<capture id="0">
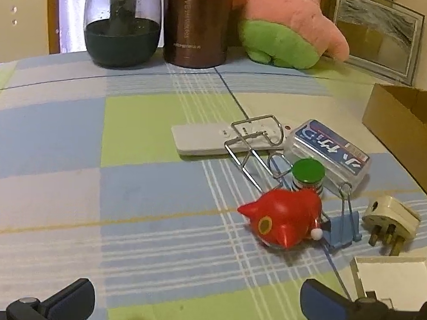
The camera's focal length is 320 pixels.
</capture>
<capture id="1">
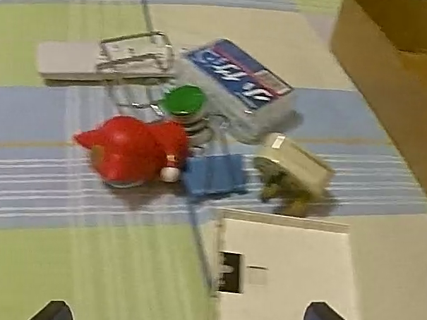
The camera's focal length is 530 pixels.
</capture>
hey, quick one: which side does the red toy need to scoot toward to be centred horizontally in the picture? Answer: Right.
